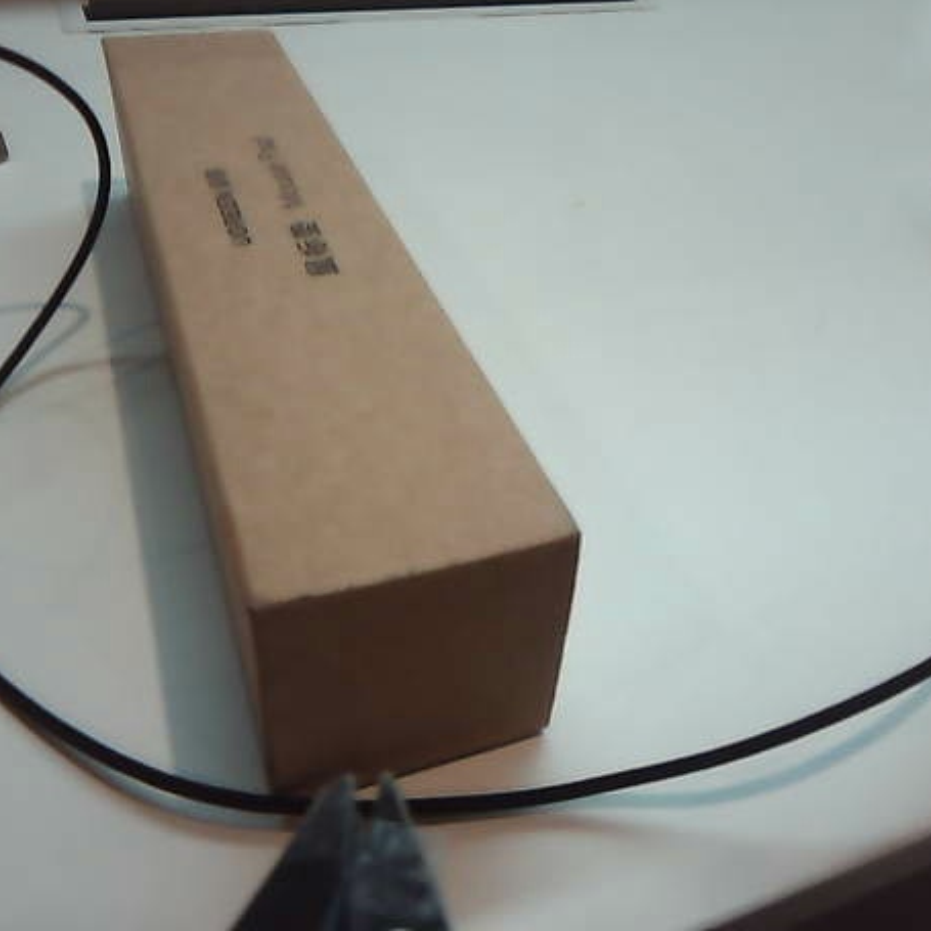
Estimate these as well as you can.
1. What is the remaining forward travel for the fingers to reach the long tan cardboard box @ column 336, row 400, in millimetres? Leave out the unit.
119
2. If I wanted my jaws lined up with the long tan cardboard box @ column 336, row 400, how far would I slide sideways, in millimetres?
left 18
